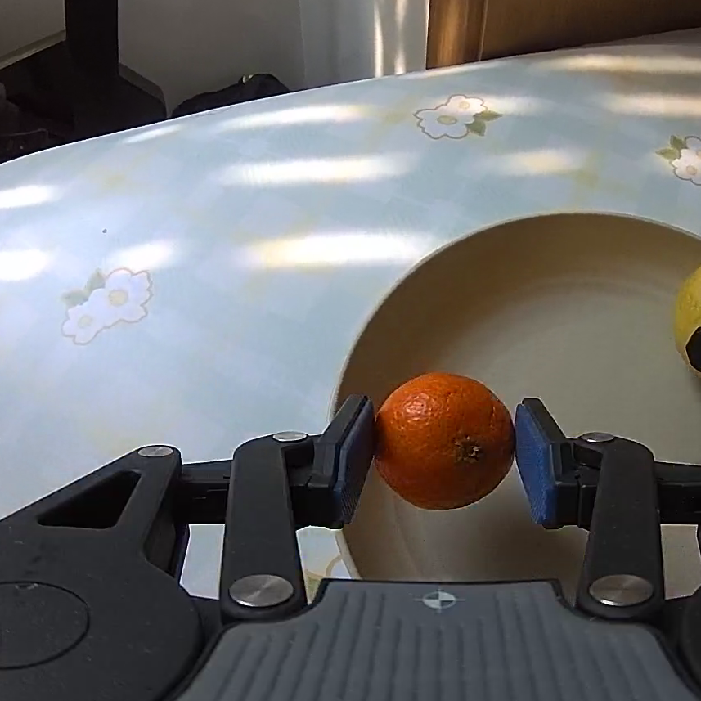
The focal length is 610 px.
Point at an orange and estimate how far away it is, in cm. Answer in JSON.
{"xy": [445, 437], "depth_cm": 14.1}
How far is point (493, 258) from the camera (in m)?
0.234
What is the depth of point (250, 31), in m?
0.918
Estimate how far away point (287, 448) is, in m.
0.102
